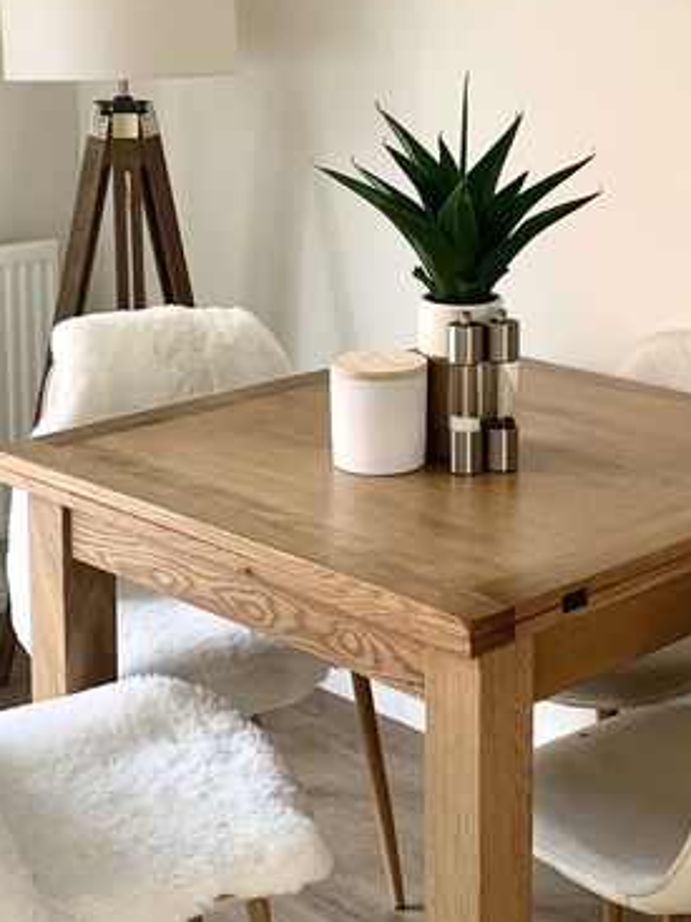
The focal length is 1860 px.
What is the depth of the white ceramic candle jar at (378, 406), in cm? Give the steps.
Endpoints: (378, 350), (378, 478)
Physical span ~ 16.4 cm
Apparent span = 478 - 350 = 128 px
Depth = focal length * physical span / apparent span = 1860 * 16.4 / 128 = 238.3 cm
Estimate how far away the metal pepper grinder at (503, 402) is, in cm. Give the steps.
Endpoints: (501, 309), (499, 475)
Physical span ~ 21.3 cm
Apparent span = sqrt((501 - 499)**2 + (475 - 309)**2) = 166 px
Depth = focal length * physical span / apparent span = 1860 * 21.3 / 166 = 238.7 cm
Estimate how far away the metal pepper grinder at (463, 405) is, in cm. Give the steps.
Endpoints: (465, 313), (465, 477)
Physical span ~ 21.0 cm
Apparent span = 477 - 313 = 164 px
Depth = focal length * physical span / apparent span = 1860 * 21.0 / 164 = 238.2 cm
